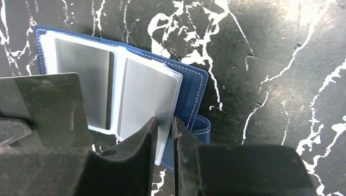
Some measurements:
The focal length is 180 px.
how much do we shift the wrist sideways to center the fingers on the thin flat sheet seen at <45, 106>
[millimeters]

left 85 mm

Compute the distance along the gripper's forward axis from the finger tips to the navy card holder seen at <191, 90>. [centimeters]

1.4 cm

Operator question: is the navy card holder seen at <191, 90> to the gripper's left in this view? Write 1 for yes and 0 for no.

0

